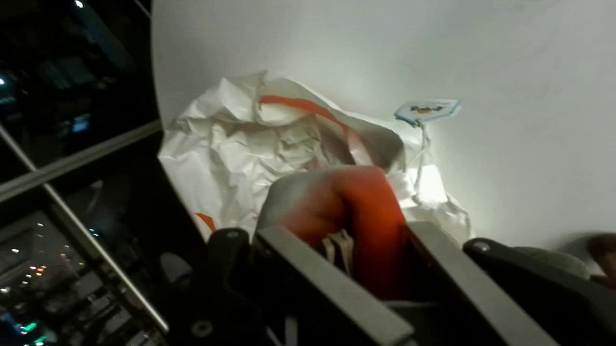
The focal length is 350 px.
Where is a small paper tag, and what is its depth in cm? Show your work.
Position in the image: (439, 105)
Opposite edges: (394, 114), (461, 109)
Size in the image = sqrt((461 - 394)^2 + (114 - 109)^2) = 67 px
Real size: about 6.5 cm
Depth = focal length * real size / size in the image = 350 * 6.5 / 67 = 34.0 cm
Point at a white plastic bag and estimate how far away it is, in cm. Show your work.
Position in the image: (260, 131)
Opposite edges: (159, 154), (428, 158)
Size in the image = sqrt((428 - 159)^2 + (158 - 154)^2) = 269 px
Real size: about 33.7 cm
Depth = focal length * real size / size in the image = 350 * 33.7 / 269 = 43.8 cm
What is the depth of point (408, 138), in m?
0.36
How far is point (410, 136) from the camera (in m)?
0.36
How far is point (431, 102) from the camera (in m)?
0.34
